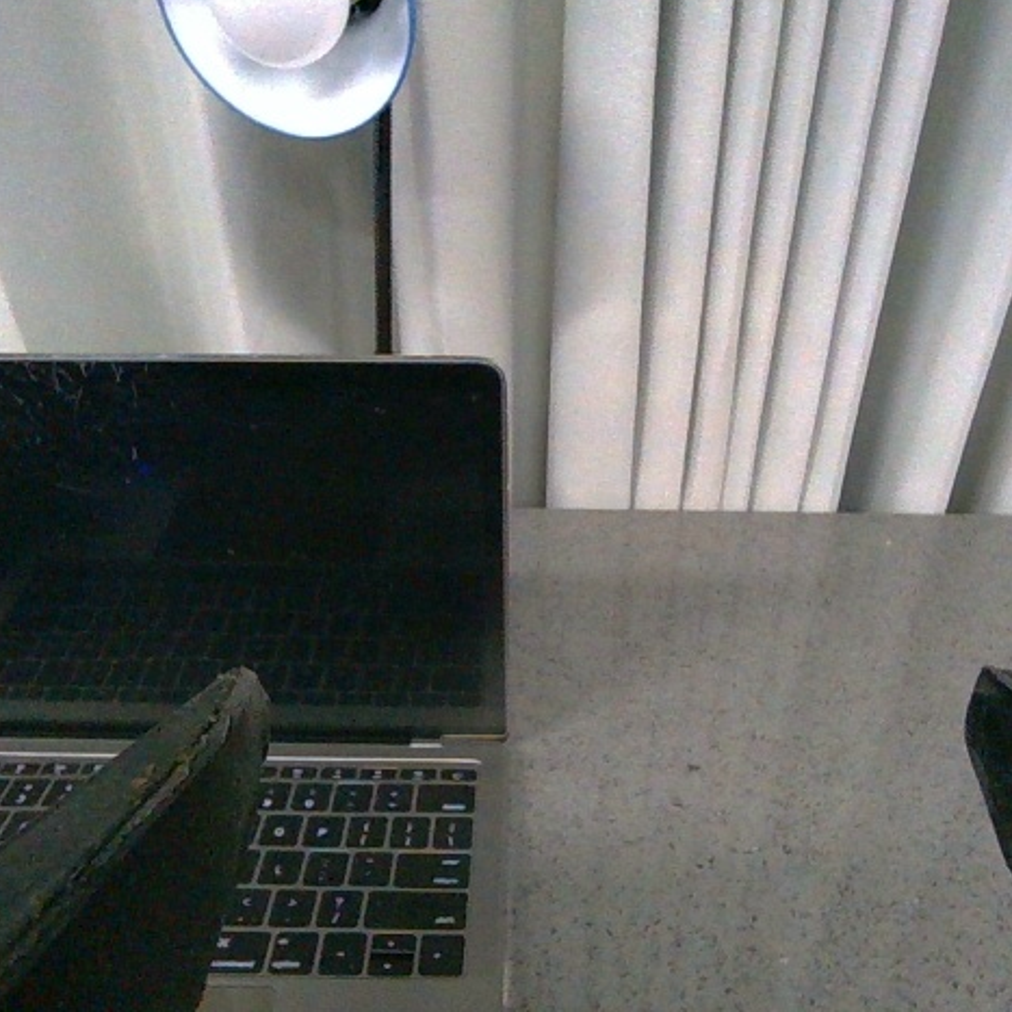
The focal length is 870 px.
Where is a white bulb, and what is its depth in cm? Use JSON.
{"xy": [280, 5], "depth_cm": 35.1}
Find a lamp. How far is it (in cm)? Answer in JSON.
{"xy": [284, 48], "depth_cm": 35.9}
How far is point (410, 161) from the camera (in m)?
0.497
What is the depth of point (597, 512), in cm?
63.8
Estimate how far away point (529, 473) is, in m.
0.663
